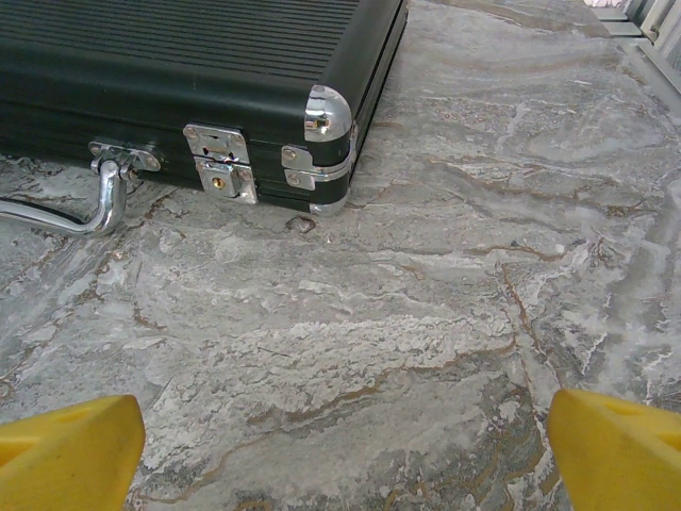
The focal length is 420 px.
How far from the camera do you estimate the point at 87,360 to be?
0.16 metres

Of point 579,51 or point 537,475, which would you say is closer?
point 537,475

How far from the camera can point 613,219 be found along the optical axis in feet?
0.68

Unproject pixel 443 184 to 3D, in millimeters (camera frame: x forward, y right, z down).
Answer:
(220, 54, -38)

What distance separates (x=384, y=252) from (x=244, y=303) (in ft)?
0.22

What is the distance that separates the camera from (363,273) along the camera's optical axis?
0.19 meters

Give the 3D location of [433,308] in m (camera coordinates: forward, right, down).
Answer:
(0.175, 0.039, 0.022)

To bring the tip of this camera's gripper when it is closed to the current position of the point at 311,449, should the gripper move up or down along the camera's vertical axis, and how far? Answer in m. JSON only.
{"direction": "down", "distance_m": 0.031}

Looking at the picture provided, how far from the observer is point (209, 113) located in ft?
0.54

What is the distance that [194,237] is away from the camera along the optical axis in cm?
19.7

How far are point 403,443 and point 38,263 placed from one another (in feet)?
0.58

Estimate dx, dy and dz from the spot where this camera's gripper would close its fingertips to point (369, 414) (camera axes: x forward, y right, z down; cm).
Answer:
(5.6, 0.9, 2.2)

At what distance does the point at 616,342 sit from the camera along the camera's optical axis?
16.6 cm

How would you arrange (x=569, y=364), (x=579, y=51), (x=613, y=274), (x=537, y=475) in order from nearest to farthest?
(x=537, y=475)
(x=569, y=364)
(x=613, y=274)
(x=579, y=51)

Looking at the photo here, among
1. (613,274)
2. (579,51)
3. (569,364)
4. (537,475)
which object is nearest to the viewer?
(537,475)

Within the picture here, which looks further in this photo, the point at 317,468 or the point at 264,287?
the point at 264,287

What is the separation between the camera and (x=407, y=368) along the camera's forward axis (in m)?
0.16

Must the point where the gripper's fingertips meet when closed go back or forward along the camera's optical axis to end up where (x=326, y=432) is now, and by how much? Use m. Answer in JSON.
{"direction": "forward", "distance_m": 0.052}

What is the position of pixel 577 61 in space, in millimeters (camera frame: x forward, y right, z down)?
(298, 170, -141)

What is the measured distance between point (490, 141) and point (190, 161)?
0.17 metres

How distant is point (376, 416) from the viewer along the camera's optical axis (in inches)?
5.85

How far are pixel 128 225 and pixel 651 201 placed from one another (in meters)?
0.27

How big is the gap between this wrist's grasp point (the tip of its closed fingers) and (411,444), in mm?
62

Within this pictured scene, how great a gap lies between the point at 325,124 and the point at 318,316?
0.251ft

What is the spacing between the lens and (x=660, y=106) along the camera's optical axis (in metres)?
0.27

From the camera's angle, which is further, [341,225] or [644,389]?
[341,225]

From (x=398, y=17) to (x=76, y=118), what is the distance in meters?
0.18
